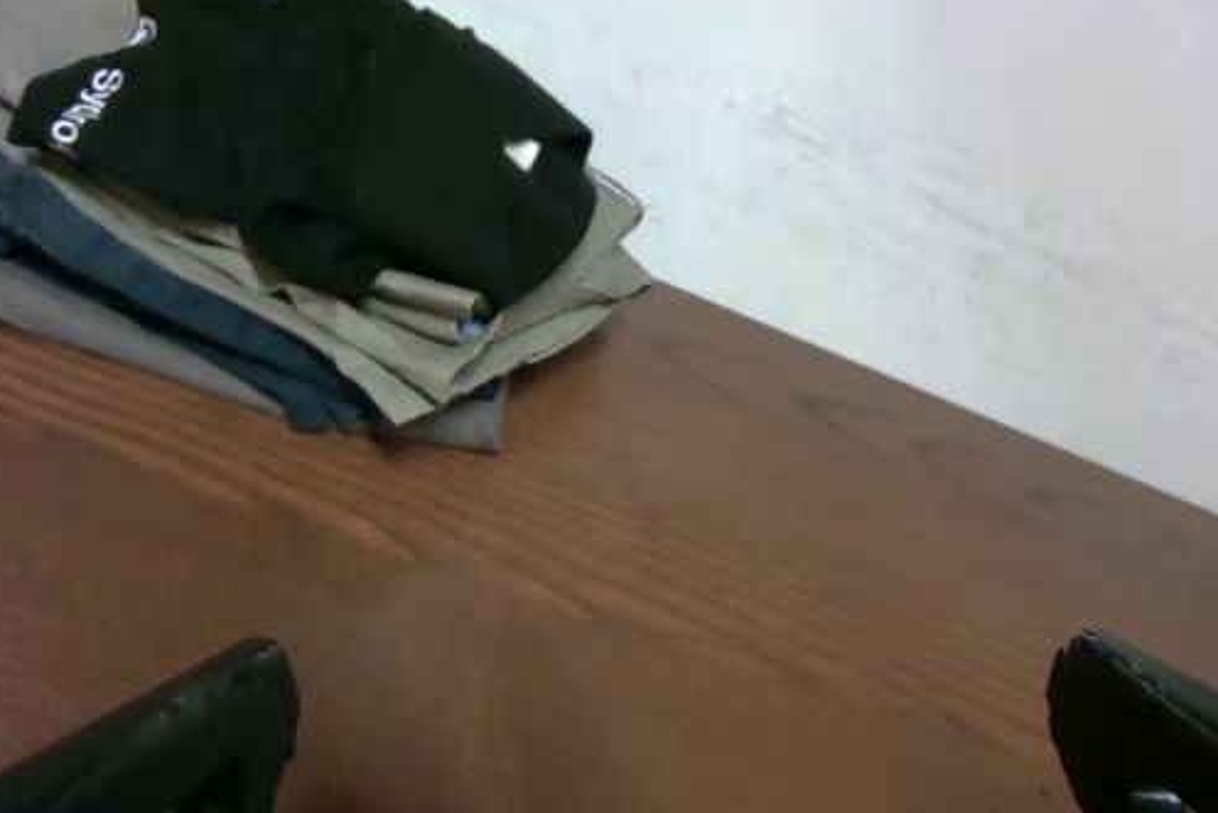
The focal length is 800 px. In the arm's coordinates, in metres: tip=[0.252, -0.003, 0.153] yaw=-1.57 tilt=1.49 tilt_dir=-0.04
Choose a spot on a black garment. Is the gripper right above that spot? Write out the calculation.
Black garment: at (303, 109)
Where the gripper would land: below the image
Offset right in the image ≈ -0.143 m
Offset up in the image ≈ 0.277 m
Image right, in the arm's axes = (cos(yaw), sin(yaw)) = (cos(-1.57), sin(-1.57)) = (0.001, -1.000)
Image up, in the arm's axes = (-sin(yaw), cos(yaw)) = (1.000, 0.001)
Move = offset right * image right + offset up * image up = -0.143 * (0.001, -1.000) + 0.277 * (1.000, 0.001) = (0.277, 0.143) m
Target = tip + move = (0.252, -0.003) + (0.277, 0.143) = (0.529, 0.140) m
Distance to move = sqrt(0.277^2 + 0.143^2) = 0.312 m
Lined up (within 0.02 m)? 0.312 >= 0.02, so no
